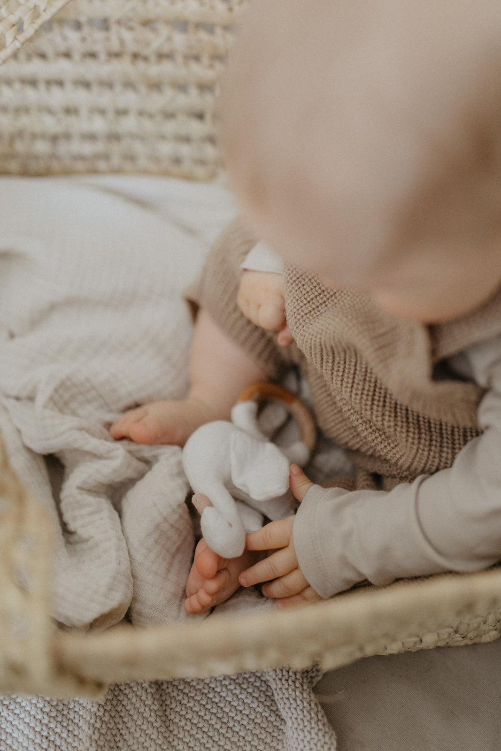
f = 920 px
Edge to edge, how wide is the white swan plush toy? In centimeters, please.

8.2 cm

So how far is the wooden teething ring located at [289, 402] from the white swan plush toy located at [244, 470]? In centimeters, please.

9.9 cm

